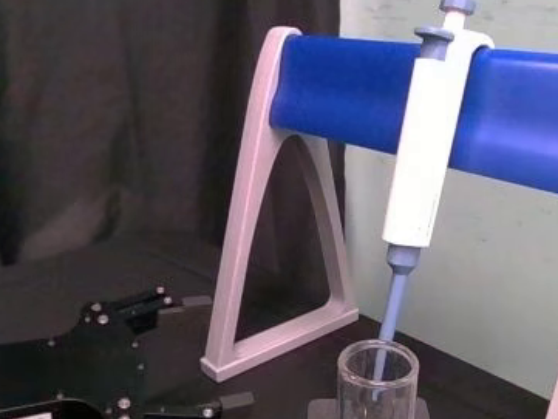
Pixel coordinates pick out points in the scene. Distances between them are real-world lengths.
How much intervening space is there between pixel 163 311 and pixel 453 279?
1.935ft

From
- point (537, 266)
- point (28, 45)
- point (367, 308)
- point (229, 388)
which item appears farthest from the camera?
point (367, 308)

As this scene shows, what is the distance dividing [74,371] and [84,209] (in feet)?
1.530

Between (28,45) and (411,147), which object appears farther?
(28,45)

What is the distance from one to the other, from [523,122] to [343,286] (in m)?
0.294

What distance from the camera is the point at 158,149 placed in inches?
30.79

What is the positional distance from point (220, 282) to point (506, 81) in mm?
277

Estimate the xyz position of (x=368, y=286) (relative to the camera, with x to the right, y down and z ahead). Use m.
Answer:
(0.149, 0.128, 0.997)

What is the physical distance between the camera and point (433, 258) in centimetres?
88.3

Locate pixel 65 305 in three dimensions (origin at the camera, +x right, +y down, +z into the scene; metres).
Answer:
(-0.215, 0.098, 0.627)

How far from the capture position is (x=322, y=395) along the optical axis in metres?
0.480

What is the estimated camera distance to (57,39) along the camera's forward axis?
2.236 ft

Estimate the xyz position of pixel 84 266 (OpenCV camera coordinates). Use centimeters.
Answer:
(-22.2, 6.6, 71.0)

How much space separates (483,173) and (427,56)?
7.1 cm

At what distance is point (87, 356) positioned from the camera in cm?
32.6

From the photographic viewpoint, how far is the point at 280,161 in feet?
2.920

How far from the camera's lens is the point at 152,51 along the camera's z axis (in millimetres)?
742

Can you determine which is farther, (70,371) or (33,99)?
(33,99)

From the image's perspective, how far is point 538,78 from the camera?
30.4 centimetres

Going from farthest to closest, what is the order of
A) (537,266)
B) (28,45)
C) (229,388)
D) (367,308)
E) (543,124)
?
1. (367,308)
2. (537,266)
3. (28,45)
4. (229,388)
5. (543,124)

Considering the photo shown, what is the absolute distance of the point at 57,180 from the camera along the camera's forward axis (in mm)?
726

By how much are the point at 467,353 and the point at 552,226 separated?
0.840ft

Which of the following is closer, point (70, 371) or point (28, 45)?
point (70, 371)
